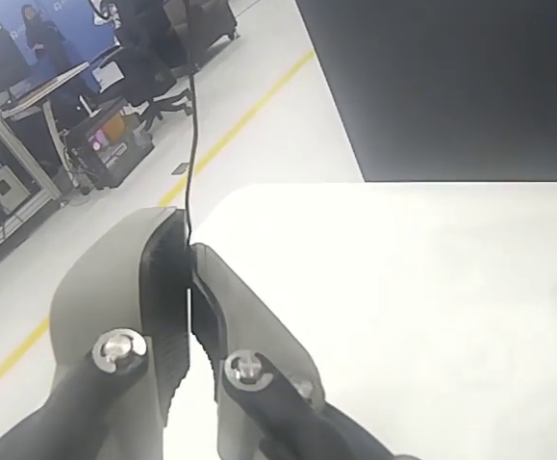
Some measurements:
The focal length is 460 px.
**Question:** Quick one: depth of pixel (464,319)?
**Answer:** 455 millimetres

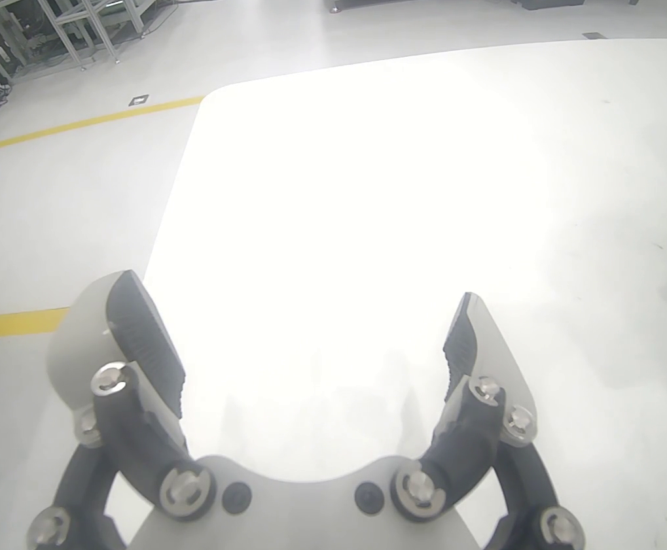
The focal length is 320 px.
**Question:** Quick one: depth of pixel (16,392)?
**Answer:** 1011 millimetres

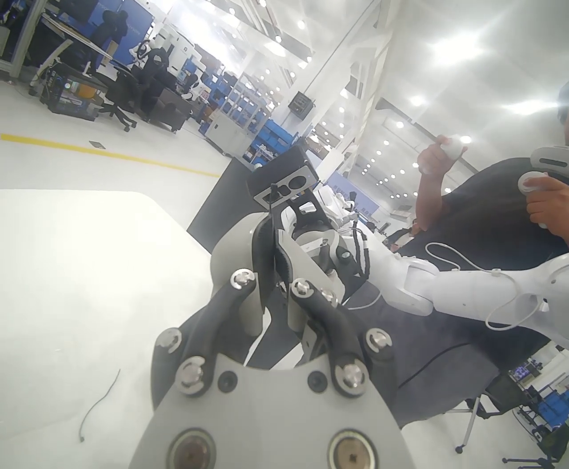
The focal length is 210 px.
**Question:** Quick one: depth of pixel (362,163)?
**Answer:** 6558 millimetres

